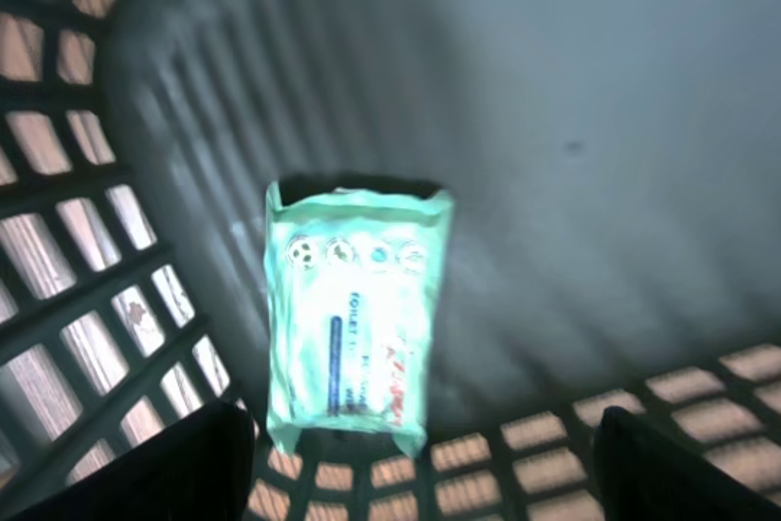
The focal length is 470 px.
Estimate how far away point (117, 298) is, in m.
0.17
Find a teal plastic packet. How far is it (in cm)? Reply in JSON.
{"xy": [355, 239], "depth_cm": 20.0}
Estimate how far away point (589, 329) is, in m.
0.23
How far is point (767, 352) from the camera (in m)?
0.21
